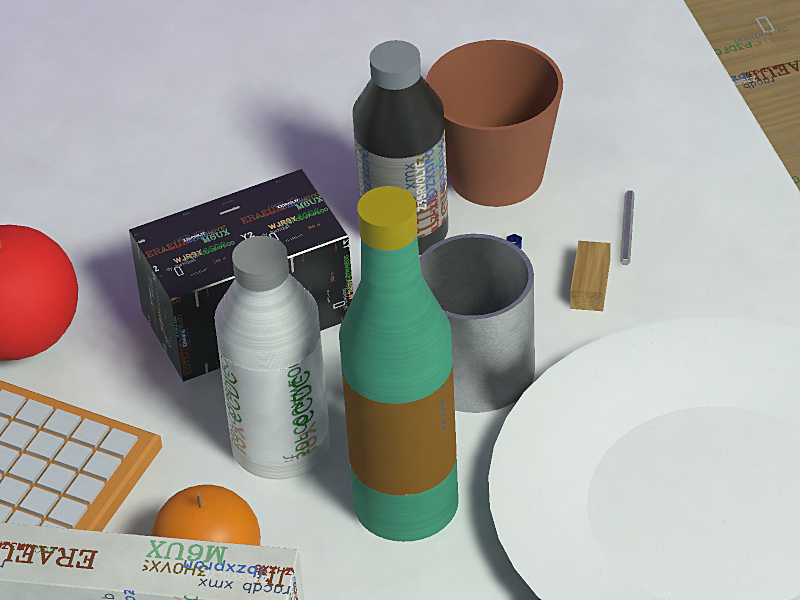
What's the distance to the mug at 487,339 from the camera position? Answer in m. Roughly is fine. 1.5 metres or so.
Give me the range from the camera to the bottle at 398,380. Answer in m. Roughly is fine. Roughly 1.4 metres from the viewpoint.
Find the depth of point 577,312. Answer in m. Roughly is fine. Looks like 1.6 metres.
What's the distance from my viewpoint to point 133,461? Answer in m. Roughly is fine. Looks like 1.5 metres.
